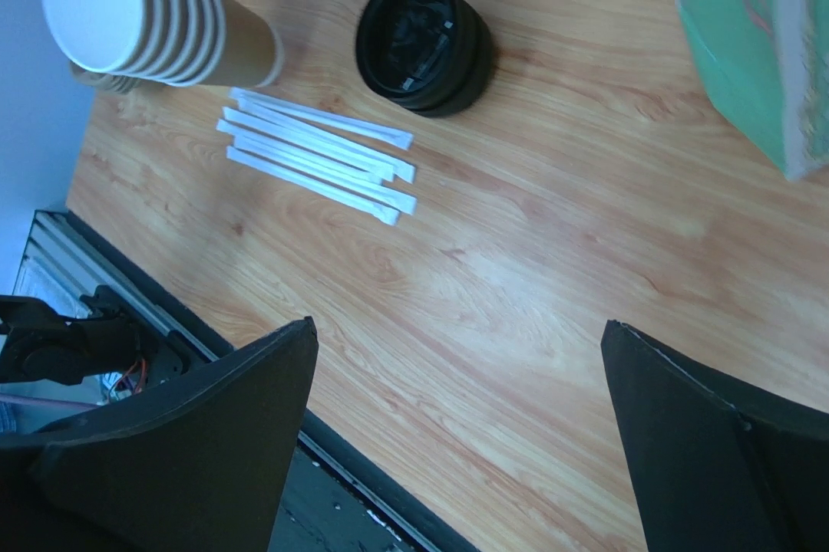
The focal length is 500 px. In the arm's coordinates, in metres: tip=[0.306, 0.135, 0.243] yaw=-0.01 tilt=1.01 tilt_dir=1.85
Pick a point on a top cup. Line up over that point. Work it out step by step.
Top cup: pixel (99, 27)
Spot straight below the gripper: (598, 315)
Error right in the image ~ -0.295 m
Error up in the image ~ 0.201 m
Image right, in the arm's axes = (cos(yaw), sin(yaw)) = (cos(-0.01), sin(-0.01)) = (1.000, -0.010)
Image up, in the arm's axes = (-sin(yaw), cos(yaw)) = (0.010, 1.000)
Move = error right * image right + error up * image up = -0.295 * (1.000, -0.010) + 0.201 * (0.010, 1.000) = (-0.293, 0.204) m
Goal = tip + move = (0.306, 0.135) + (-0.293, 0.204) = (0.013, 0.339) m
Length of the move = sqrt((-0.293)**2 + 0.204**2) = 0.357 m
Lined up before the move (within 0.02 m)? 0.357 >= 0.02, so no
